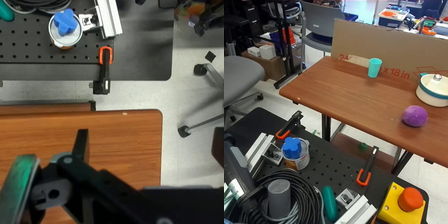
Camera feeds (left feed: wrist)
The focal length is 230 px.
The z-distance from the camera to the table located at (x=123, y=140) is 52.7 cm.
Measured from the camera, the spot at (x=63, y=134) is 49.2 cm away.
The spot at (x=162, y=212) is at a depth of 7.3 cm.
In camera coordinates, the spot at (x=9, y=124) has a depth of 46.4 cm.
